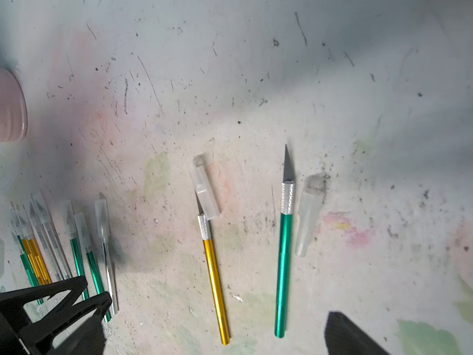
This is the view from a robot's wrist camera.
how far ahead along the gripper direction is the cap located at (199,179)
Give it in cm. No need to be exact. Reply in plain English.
The approach-axis offset between the TCP and the cap located at (199,179) is 12 cm.
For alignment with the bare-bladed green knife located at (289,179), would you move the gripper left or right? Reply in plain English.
Aligning the TCP with the bare-bladed green knife located at (289,179) requires a shift to the right.
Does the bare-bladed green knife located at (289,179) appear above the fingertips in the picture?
Yes.
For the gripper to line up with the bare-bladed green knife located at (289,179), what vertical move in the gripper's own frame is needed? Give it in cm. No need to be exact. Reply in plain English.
In the wrist camera image, the vertical offset of the bare-bladed green knife located at (289,179) from the gripper's pointing line is 2 cm up.
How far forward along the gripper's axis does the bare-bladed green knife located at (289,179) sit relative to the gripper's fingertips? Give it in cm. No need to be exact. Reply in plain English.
Depth-wise, along the approach, the bare-bladed green knife located at (289,179) lies in front of the fingers by 8 cm.
